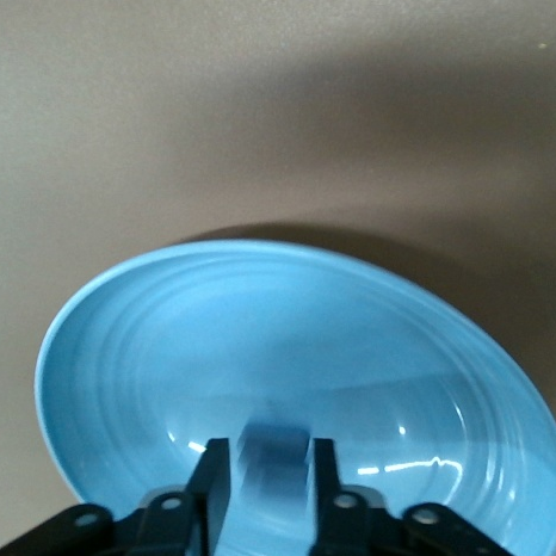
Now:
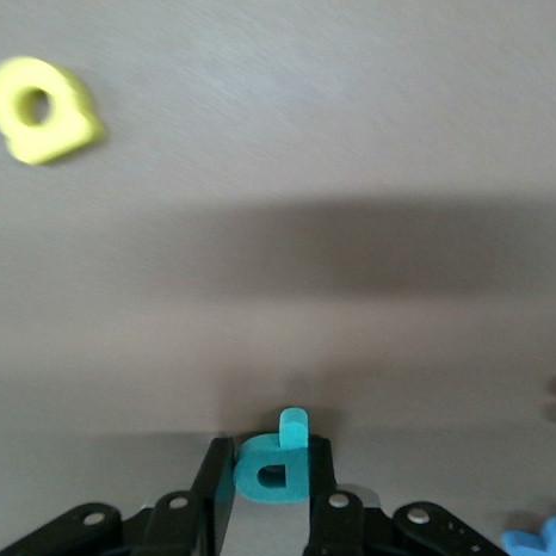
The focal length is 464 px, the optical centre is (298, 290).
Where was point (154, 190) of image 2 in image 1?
out of view
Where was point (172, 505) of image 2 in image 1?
on the gripper
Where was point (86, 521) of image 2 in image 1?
on the gripper
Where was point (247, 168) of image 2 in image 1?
out of view
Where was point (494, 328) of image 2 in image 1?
out of view
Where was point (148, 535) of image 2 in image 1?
on the gripper
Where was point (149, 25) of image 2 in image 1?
out of view
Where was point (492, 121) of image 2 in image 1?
out of view
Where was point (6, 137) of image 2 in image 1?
out of view
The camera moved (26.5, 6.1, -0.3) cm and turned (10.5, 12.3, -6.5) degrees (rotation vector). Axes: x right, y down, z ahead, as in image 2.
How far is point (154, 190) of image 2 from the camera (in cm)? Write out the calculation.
In image 1: out of view, so can't triangulate
Estimated depth ~ 13.6 cm
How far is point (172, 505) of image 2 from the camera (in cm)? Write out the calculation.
In image 1: it moves with the camera, so can't triangulate
Estimated depth ~ 11.6 cm
